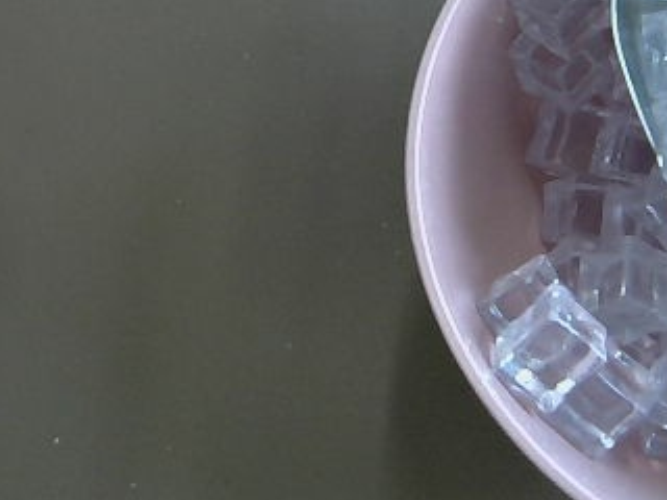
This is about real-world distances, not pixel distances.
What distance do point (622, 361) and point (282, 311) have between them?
0.12 metres

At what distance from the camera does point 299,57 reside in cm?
35.7

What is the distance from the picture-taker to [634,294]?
10.70 inches

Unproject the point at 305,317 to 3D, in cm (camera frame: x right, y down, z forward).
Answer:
(-1.0, 2.3, 34.2)

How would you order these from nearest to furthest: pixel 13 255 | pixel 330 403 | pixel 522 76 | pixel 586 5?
1. pixel 586 5
2. pixel 522 76
3. pixel 330 403
4. pixel 13 255

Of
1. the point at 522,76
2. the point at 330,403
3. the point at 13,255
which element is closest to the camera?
the point at 522,76

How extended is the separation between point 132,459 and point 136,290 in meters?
0.06

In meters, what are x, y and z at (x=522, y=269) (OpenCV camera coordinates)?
(0.056, 0.006, 0.288)

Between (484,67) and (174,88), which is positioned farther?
(174,88)

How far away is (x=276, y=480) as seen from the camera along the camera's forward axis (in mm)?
335

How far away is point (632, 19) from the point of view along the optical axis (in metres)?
0.25

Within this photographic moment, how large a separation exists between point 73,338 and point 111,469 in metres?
0.05

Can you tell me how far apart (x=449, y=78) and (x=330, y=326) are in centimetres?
11.4

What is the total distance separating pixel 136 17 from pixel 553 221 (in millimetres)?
177

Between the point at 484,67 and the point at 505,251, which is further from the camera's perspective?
the point at 505,251

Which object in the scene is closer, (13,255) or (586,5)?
(586,5)

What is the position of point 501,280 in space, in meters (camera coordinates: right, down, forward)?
(0.050, 0.009, 0.288)

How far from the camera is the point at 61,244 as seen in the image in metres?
0.36

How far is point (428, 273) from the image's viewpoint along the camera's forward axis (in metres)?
0.24

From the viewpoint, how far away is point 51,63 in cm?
36.9

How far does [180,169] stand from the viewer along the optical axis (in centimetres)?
35.6

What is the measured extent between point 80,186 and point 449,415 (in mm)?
158

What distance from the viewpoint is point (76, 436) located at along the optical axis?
0.35 meters
